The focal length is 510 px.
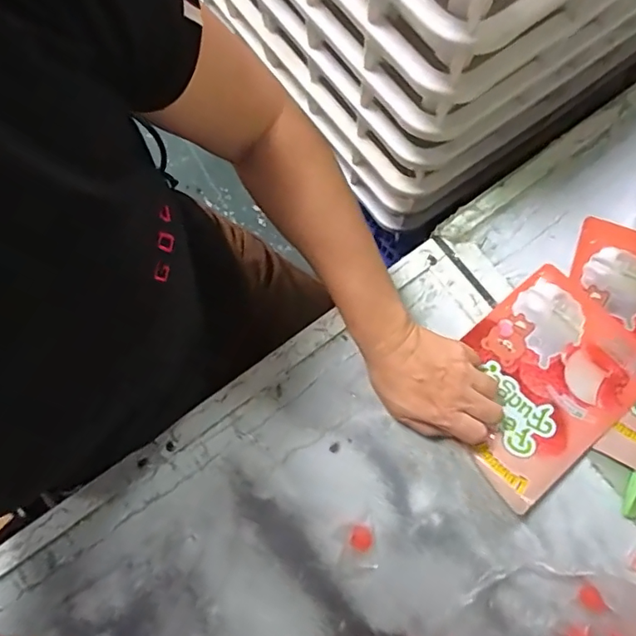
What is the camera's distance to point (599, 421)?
0.487m

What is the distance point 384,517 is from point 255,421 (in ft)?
0.506

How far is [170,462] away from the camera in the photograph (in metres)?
0.496

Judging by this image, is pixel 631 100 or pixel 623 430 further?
pixel 631 100

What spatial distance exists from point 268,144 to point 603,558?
47.6 centimetres

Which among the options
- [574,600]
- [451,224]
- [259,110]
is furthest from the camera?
[451,224]

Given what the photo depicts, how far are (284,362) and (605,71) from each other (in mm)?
562

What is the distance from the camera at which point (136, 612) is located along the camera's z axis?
18.28 inches

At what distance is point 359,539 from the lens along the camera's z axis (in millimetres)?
464

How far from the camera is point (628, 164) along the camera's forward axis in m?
0.564

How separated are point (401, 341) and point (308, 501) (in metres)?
0.178

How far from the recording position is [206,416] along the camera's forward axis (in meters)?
0.508

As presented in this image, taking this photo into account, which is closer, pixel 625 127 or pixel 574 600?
pixel 574 600

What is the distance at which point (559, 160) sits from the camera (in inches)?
22.33

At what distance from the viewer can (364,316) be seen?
1.470 feet

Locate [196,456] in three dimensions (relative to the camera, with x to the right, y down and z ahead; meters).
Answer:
(-0.118, 0.134, 0.499)

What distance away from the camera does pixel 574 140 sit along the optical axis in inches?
22.54

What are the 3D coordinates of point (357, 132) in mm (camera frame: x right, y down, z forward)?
(51, -234, 635)

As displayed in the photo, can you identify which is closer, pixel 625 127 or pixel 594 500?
pixel 594 500

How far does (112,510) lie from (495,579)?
0.357m

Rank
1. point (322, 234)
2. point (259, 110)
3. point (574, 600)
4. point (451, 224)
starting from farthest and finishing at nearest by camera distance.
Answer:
point (451, 224) → point (574, 600) → point (322, 234) → point (259, 110)

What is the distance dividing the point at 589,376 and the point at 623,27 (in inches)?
16.00

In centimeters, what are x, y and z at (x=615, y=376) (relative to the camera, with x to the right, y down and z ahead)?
(29.4, 5.7, 49.4)
